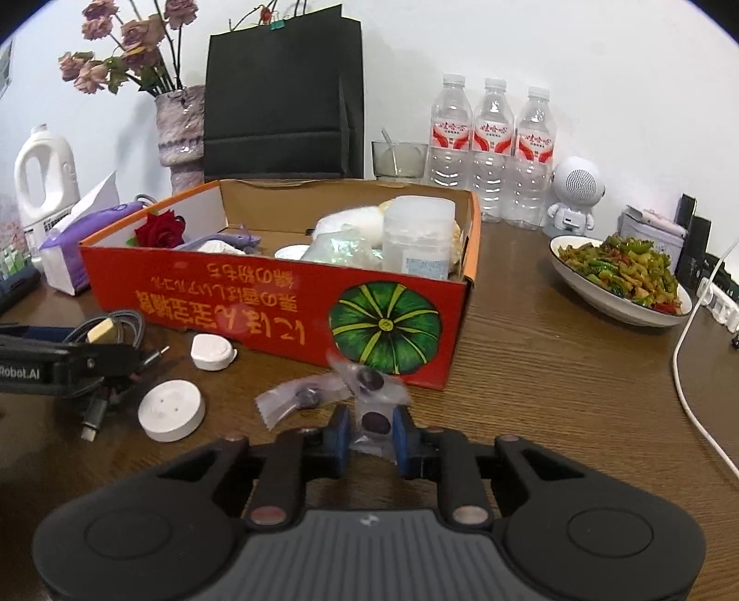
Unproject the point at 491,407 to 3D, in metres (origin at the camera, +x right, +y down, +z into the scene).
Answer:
(0.068, 0.043, 0.185)

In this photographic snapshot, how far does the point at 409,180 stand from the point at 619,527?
51.9 cm

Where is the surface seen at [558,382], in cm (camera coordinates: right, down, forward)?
(12.3, 3.3, 20.1)

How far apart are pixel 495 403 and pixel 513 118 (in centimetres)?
43.1

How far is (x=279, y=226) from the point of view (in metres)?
0.411

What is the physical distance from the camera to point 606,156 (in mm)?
402

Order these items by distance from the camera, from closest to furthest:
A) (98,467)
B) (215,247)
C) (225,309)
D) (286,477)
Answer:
(286,477), (98,467), (225,309), (215,247)

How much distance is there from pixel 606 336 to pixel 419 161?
37.9cm

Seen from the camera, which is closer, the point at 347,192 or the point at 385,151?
the point at 347,192

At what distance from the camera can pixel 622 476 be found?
0.139 meters

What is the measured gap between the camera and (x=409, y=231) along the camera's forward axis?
0.645 ft

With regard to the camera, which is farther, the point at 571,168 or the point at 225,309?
the point at 571,168

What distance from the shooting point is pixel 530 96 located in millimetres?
379

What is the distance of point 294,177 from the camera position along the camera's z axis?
0.470 metres

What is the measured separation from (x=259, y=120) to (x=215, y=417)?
1.509ft

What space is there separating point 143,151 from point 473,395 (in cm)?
92.0

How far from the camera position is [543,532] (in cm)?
4.7

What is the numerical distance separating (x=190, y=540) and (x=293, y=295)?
0.147 meters

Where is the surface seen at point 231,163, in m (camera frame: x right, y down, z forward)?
(-0.229, -0.274, 0.478)

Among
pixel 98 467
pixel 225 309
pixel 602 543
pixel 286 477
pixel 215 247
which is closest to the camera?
pixel 602 543

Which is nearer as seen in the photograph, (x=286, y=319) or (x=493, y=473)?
(x=493, y=473)

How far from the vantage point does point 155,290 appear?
0.696ft

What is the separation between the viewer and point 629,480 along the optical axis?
5.38 inches
